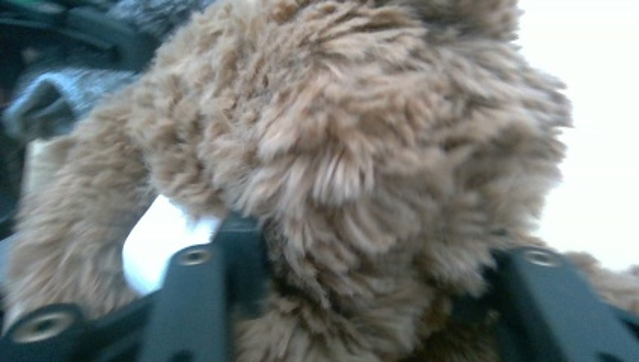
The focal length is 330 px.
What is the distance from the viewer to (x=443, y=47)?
0.07 meters

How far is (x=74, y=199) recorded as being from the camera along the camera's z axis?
0.11 metres

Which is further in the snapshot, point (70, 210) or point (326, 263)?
point (70, 210)

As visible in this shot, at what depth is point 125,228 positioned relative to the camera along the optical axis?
0.11m

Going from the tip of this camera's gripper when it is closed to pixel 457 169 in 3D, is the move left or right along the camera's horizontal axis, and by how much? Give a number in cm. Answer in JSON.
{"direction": "right", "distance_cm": 2.0}

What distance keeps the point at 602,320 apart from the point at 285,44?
80 millimetres

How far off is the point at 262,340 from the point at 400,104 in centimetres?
6.2

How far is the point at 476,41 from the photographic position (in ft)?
0.24

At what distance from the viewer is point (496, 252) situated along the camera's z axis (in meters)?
0.07

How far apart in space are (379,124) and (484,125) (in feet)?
0.07

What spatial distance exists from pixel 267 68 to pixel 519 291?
0.07 m

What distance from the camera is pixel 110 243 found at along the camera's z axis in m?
0.11

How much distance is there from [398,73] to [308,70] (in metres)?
0.02

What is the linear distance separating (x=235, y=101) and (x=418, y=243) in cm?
5.3

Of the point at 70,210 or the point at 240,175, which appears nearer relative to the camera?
the point at 240,175

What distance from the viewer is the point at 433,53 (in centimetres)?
7.1

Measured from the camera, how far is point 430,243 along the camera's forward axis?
7.5 cm

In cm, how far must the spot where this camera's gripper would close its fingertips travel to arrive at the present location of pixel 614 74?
24.6

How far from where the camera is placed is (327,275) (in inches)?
2.96

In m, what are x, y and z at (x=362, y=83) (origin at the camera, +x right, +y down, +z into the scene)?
(0.009, -0.020, 0.069)

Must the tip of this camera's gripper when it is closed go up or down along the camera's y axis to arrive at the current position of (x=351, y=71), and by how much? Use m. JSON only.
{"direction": "up", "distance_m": 0.030}

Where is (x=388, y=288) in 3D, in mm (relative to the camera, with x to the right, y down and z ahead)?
(16, 26, 78)

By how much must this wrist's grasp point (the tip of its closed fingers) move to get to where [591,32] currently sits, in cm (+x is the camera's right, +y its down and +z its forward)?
(22.3, -13.2, 16.4)

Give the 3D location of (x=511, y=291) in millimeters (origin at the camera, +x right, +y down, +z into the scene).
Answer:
(39, 23, 66)
